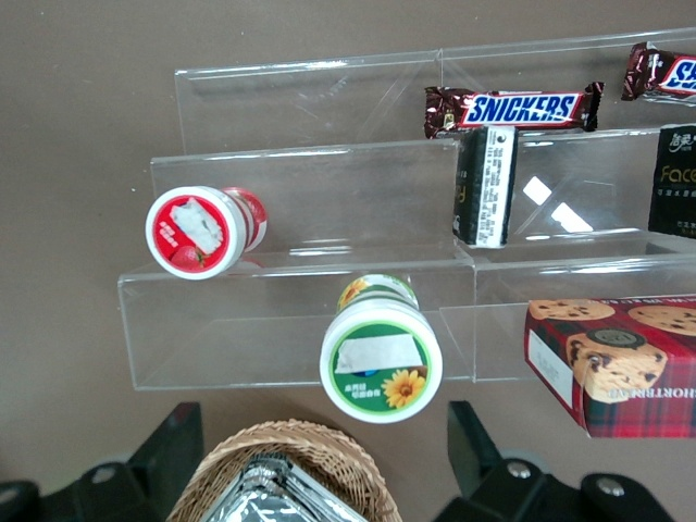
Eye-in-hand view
pixel of the red-lidded bottle - (198, 232)
cookie box in view - Yes
camera range to the green gum - 18.5 cm
depth to the surface at (585, 21) - 36.8 cm
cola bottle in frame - No
